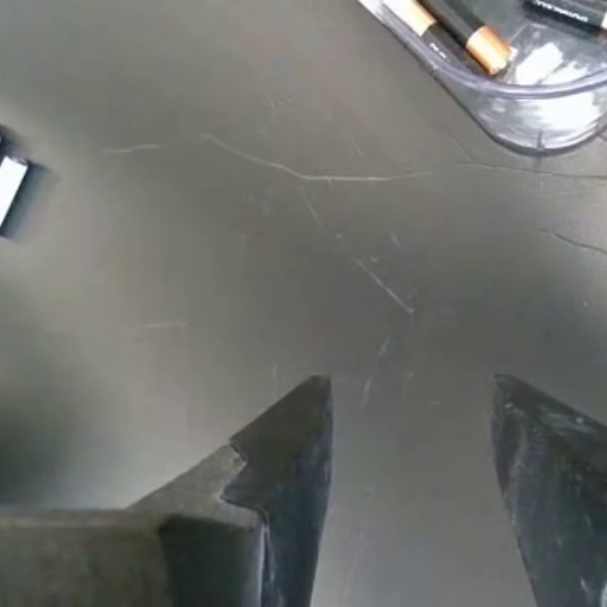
Operator: how much to nudge the hand left or right for the silvery-white battery @ x=14, y=166
[centimeters] Round it.
Robot: 18 left
Operator: How would the gripper need to translate, in its own coordinates, for its tips to touch the dark copper-tipped battery @ x=429, y=32 (centimeters)? Round it.
Robot: 2 right, then 8 up, then 12 forward
Operator: Is the silvery-white battery @ x=14, y=166 beyond where the jaws end up after a 37 cm advance along their pointing direction? (yes/no)
Robot: No
